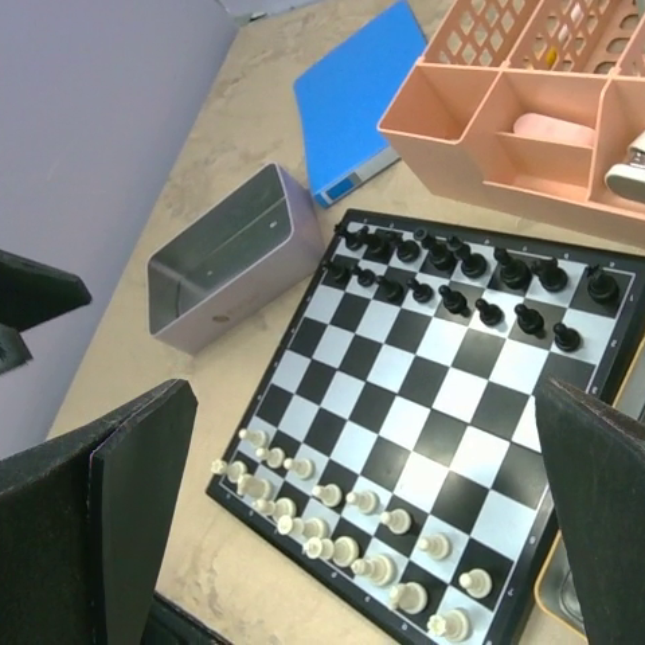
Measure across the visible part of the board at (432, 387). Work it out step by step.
Real size ≈ 28.1 cm
Edges: (345, 601), (496, 233)
Apparent size = sqrt((496 - 345)^2 + (601 - 233)^2) = 398 px
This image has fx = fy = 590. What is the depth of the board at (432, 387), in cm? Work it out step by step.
Depth = focal length * real size / apparent size = 590 * 28.1 / 398 = 41.7 cm
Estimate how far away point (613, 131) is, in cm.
36.3
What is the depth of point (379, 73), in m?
0.605
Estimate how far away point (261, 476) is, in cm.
47.0
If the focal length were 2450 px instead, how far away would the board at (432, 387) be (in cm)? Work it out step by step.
Depth = focal length * real size / apparent size = 2450 * 28.1 / 398 = 173.0 cm
